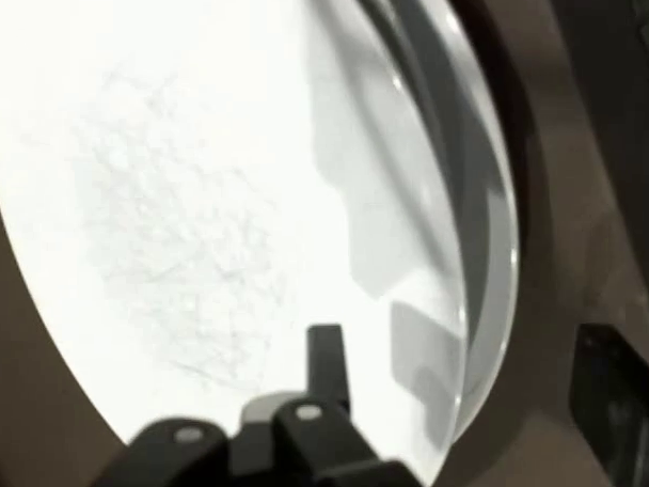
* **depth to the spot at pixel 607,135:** 0.18 m.
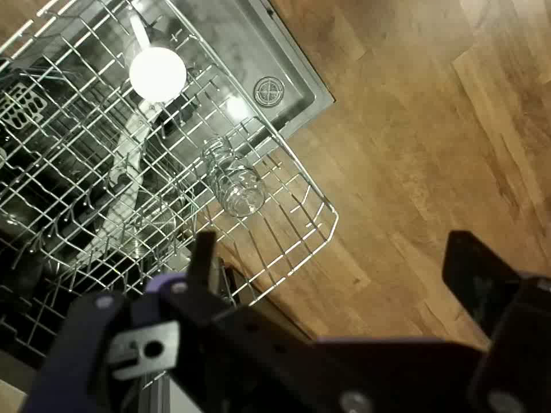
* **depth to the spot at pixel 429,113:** 1.56 m.
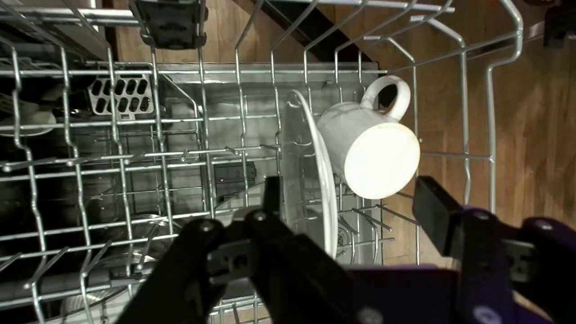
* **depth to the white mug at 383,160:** 0.32 m.
